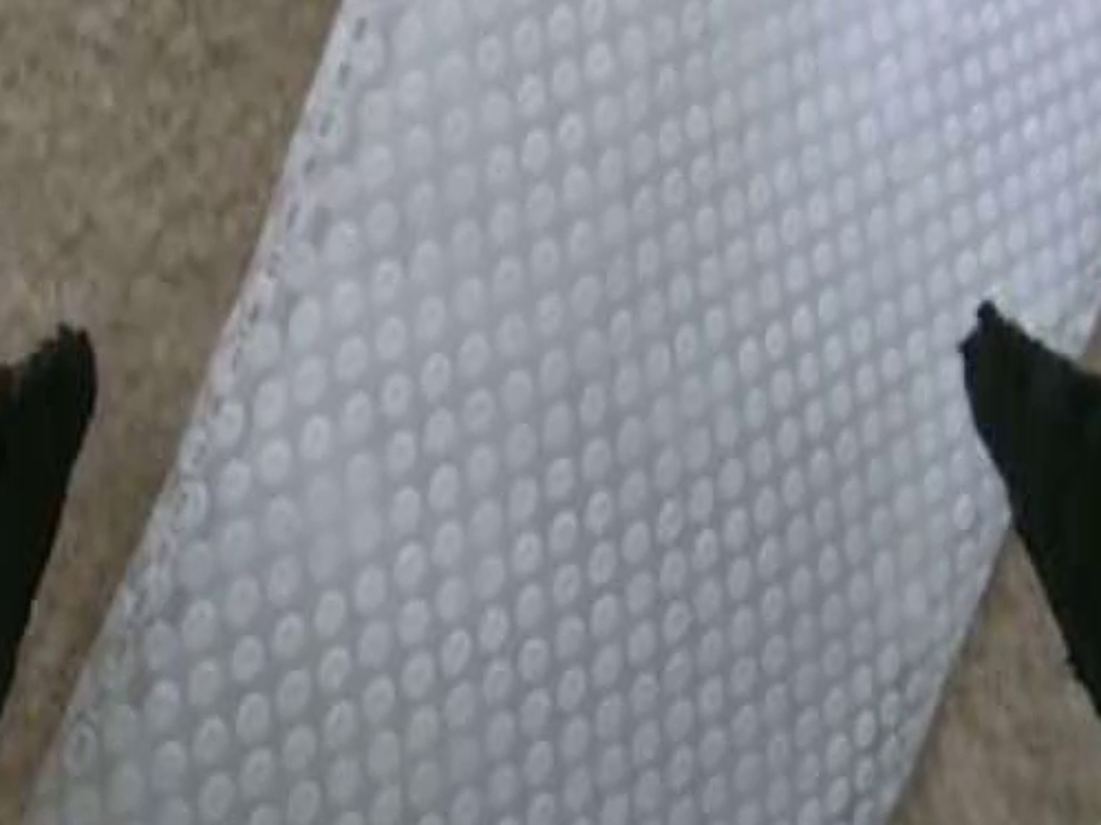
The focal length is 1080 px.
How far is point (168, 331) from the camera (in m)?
0.14
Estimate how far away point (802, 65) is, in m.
0.14
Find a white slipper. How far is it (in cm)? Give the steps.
Location: (715, 307)
Endpoints: (260, 251), (999, 540)
Size in the image = √((999 − 260)² + (540 − 251)²) = 793 px
Physical size ≈ 10.4 cm
Depth = focal length × physical size ÷ size in the image = 1080 × 10.4 ÷ 793 = 14.2 cm
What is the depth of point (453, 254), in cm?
13.1
